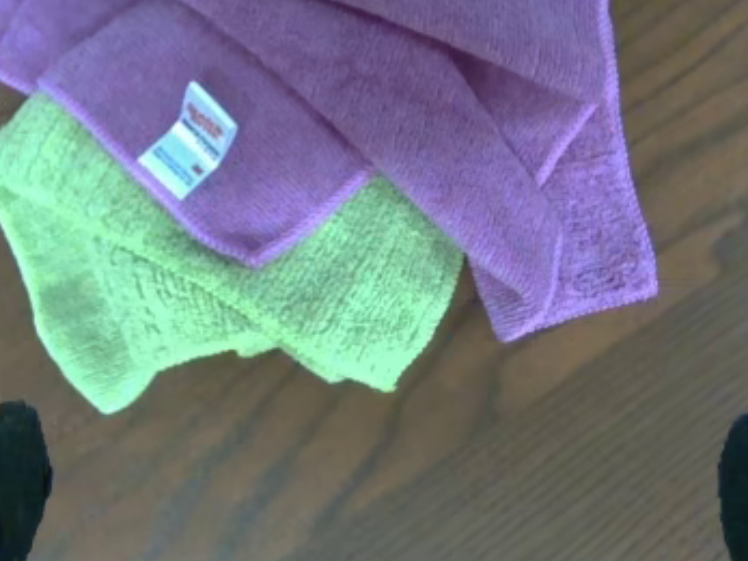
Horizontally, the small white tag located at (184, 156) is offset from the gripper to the left.
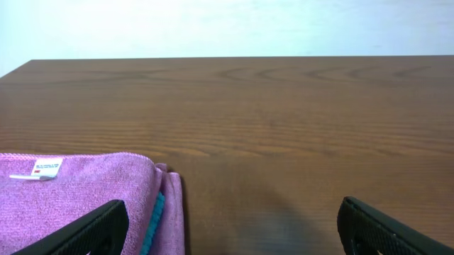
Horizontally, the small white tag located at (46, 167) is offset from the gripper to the left.
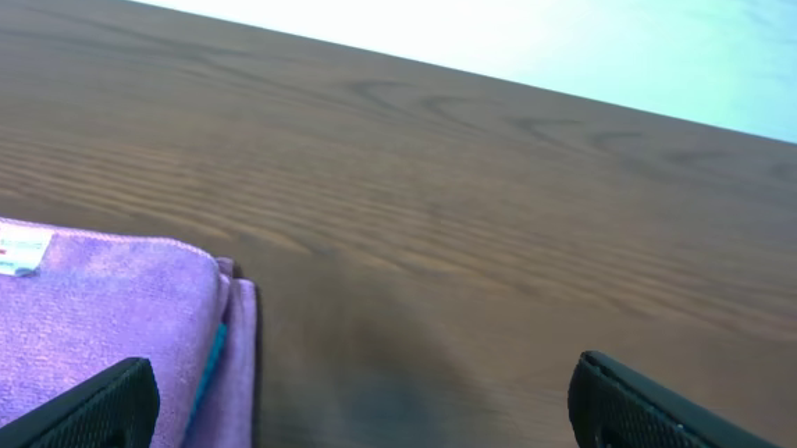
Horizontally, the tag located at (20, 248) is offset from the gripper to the left.
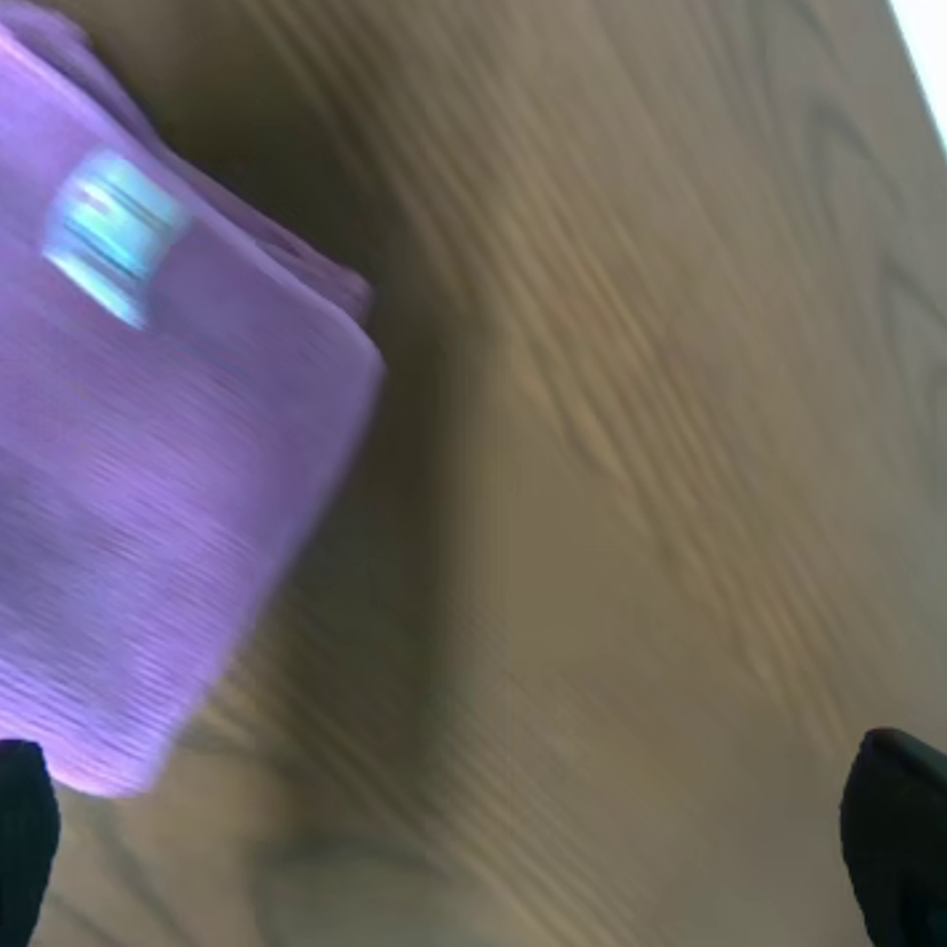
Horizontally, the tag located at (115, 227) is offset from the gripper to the left.
